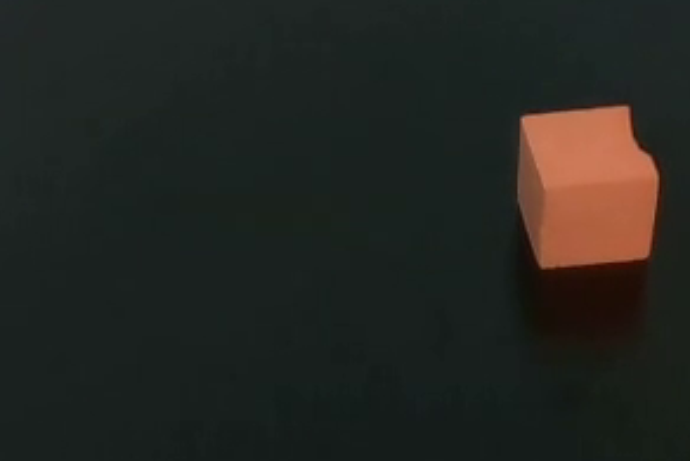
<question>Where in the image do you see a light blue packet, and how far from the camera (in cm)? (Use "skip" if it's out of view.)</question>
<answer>skip</answer>
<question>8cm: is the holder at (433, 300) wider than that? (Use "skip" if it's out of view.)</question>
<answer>skip</answer>
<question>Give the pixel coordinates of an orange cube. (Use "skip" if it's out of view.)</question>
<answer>(587, 185)</answer>
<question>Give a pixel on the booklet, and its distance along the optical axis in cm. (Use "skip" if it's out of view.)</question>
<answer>skip</answer>
